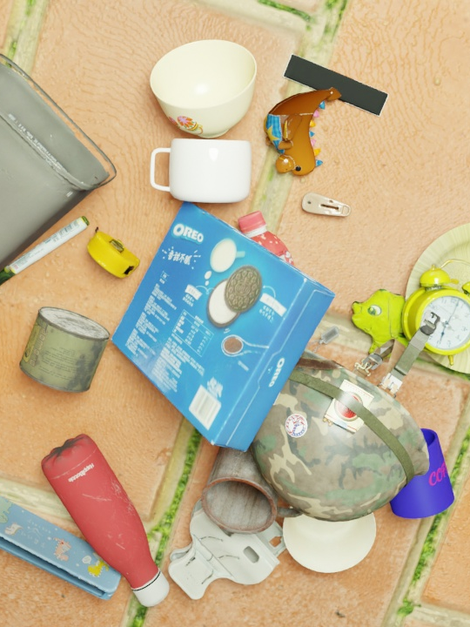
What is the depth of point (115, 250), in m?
0.937
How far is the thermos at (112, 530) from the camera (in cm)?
101.3
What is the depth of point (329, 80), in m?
0.928
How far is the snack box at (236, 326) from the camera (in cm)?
88.8
